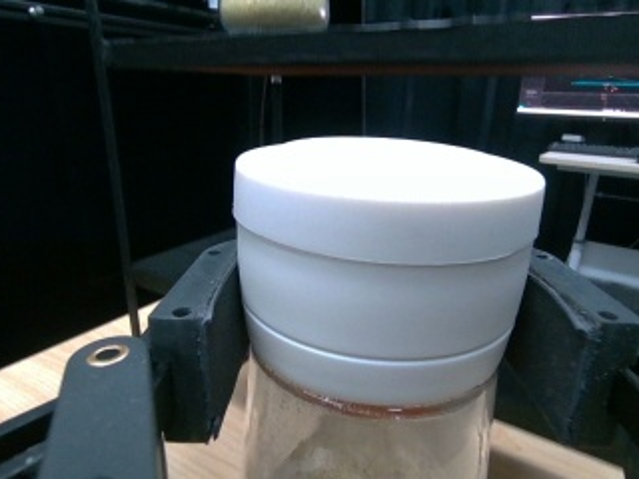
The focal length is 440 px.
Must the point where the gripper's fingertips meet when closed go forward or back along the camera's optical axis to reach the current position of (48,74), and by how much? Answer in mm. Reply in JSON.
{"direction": "forward", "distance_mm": 857}

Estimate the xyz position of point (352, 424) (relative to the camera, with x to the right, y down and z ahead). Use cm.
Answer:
(0.5, 2.9, 6.8)

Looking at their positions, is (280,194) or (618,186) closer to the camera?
(280,194)

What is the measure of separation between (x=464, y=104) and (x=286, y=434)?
2.034 meters

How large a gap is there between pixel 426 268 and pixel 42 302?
47.97 inches

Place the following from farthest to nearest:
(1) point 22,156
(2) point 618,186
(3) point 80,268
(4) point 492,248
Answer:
(2) point 618,186
(3) point 80,268
(1) point 22,156
(4) point 492,248

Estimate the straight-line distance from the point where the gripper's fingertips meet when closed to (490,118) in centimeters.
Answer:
190.5

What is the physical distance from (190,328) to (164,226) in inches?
50.01

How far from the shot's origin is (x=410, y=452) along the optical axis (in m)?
0.069

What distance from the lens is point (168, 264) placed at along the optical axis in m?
0.303

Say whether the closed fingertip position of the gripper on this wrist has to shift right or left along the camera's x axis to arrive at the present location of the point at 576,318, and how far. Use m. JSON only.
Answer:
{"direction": "right", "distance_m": 0.028}

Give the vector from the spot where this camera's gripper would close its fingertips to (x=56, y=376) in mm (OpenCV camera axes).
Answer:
(-255, 120, 295)

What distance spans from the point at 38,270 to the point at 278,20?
105.0cm

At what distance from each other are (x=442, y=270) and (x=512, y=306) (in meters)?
0.020

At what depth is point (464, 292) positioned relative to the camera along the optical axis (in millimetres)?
62

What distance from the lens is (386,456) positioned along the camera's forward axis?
0.227 feet

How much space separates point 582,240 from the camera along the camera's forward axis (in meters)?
1.444

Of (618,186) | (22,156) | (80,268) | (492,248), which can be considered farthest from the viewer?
(618,186)

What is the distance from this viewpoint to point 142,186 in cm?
117.7

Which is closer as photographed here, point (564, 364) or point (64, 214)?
point (564, 364)

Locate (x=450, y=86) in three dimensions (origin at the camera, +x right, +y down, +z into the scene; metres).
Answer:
(0.589, -0.687, 1.926)

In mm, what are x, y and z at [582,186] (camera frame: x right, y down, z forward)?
(921, -186, 1483)

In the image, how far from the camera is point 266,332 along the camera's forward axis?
0.072 meters

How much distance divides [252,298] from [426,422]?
0.035 metres

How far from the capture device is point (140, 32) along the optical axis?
108.4cm

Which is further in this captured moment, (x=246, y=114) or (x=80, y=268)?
(x=246, y=114)

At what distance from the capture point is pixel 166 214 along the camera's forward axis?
1260 millimetres
